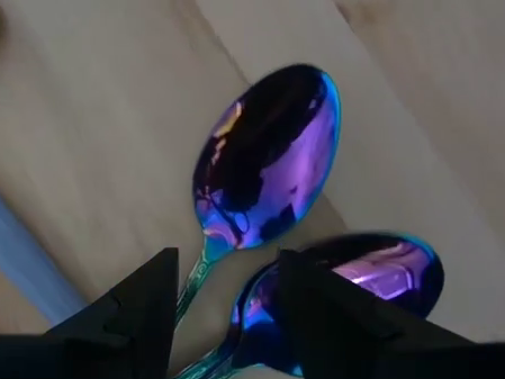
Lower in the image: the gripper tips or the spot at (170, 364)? the spot at (170, 364)
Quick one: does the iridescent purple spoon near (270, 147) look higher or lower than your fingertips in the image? higher
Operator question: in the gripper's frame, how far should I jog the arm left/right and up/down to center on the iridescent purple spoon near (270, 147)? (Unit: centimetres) 1.2 centimeters to the right; 3.3 centimeters up
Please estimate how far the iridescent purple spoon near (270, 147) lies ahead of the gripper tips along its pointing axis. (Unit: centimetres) 2.1 centimeters
